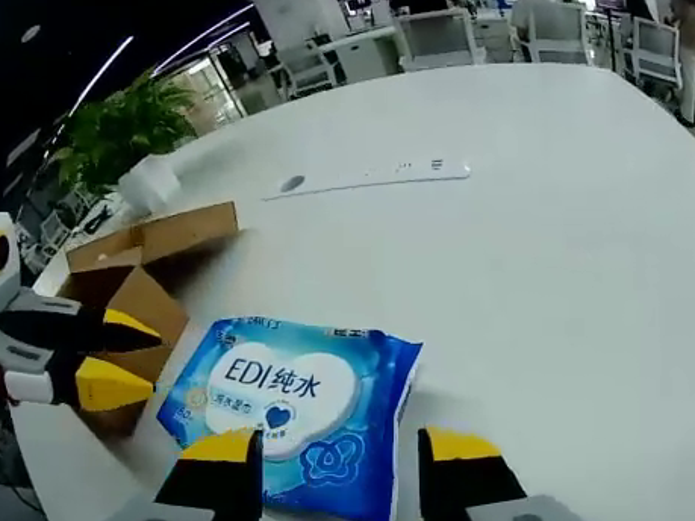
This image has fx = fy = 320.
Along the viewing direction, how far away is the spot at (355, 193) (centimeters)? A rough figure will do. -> 39 centimeters.
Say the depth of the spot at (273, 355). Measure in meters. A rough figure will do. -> 0.20 meters.
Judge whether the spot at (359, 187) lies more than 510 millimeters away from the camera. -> No.
